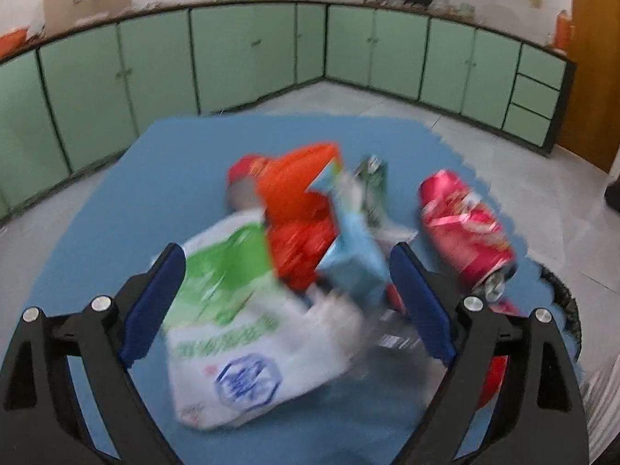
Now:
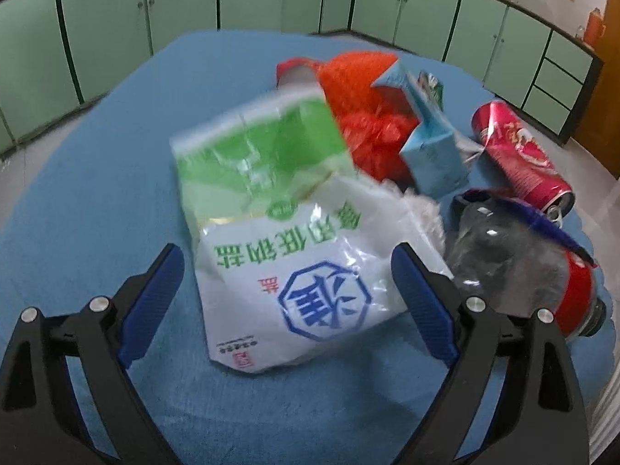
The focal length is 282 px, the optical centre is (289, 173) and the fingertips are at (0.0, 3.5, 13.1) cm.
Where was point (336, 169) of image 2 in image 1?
[260, 287]
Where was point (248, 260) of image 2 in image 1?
[199, 353]
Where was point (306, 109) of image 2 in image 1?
[244, 234]
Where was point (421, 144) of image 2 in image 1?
[333, 260]
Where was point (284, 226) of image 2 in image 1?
[224, 330]
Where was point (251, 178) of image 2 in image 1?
[203, 292]
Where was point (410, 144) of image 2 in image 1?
[327, 257]
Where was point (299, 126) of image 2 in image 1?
[238, 250]
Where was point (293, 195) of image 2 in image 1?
[232, 307]
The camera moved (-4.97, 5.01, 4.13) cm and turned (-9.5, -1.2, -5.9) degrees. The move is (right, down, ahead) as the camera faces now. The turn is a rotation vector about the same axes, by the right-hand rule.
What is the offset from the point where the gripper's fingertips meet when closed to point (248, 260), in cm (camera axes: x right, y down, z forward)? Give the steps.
Match in image 1: (199, 353)
Lens distortion: too large to triangulate
Depth by eye ≈ 12.4 cm
Right of the camera ≈ -1.9 cm
Down from the camera ≈ 4.0 cm
Offset = (right, down, depth) - fingertips = (-1.9, 4.0, 12.4) - (0.0, 3.5, 13.1) = (-1.9, 0.5, -0.7) cm
Would the fingertips close on that exact spot? yes
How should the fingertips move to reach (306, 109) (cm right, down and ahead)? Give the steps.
Match in image 1: (244, 234)
Lens distortion: small
Corrected for the turn = (244, 234) rotated by (9.5, 1.2, 5.9) degrees = (247, 182)
Parallax in y = 182 - 109 = 73 px
Pixels from centre = 182 - 173 = 9 px
Depth = (focal length × move down - pixels from centre × move ahead) / parallax = (282 × 5.01 - 9 × 4.13) / 73 = (1412.82 - 37.17) / 73 = 1375.65 / 73 = 18.8 cm
Right of the camera = (x - centre x) × depth / focal length = (306 - 289) × 18.8 / 282 = 1.1 cm
Down from the camera = (y - centre y) × depth / focal length = (109 - 173) × 18.8 / 282 = -4.3 cm
Offset = (right, down, depth) - fingertips = (1.1, -4.3, 18.8) - (0.0, 3.5, 13.1) = (1.1, -7.8, 5.7) cm
Would the fingertips close on that exact spot? no
